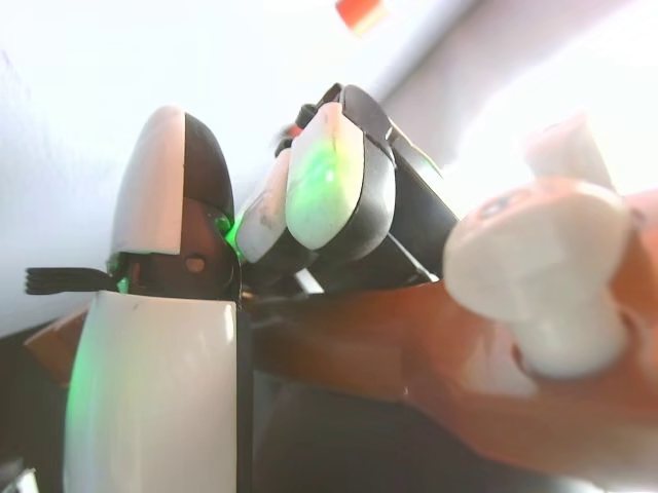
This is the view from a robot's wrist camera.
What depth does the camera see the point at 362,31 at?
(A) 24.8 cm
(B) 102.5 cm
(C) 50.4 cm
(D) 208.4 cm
(A) 24.8 cm
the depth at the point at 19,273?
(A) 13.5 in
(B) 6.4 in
(A) 13.5 in
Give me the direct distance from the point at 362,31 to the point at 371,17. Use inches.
0.4 in
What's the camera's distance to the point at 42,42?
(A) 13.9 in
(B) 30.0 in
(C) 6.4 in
(C) 6.4 in
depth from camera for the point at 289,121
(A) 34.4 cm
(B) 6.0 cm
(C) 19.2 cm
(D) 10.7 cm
(A) 34.4 cm
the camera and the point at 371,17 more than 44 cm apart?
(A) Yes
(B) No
(B) No
